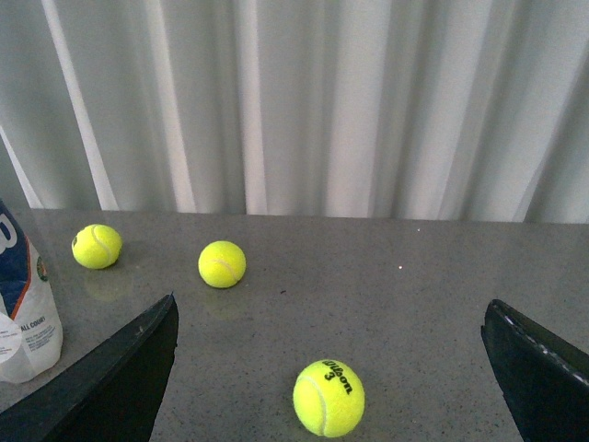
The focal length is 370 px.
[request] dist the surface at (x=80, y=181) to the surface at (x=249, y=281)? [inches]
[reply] roughly 17.4in
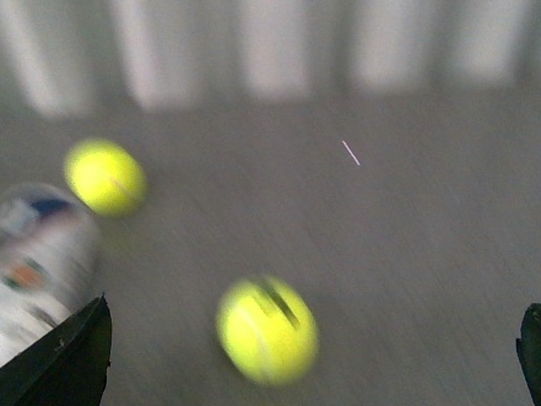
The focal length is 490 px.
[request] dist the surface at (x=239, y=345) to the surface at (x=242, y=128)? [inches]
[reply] roughly 15.4in
